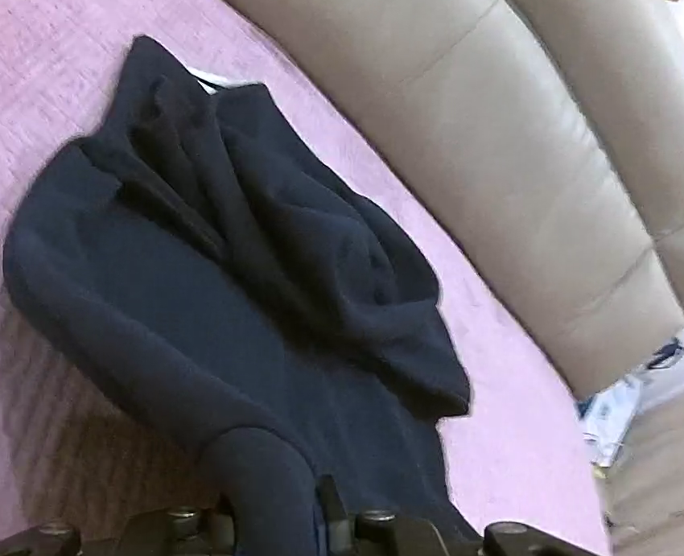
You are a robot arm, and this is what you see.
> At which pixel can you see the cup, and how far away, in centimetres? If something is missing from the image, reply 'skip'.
skip
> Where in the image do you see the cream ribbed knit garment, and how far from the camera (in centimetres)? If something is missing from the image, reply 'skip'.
skip
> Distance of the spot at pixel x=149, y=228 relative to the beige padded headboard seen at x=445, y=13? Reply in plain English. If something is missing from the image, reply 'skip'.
Best guess: 68.7 centimetres.
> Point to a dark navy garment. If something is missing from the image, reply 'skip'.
x=203, y=286
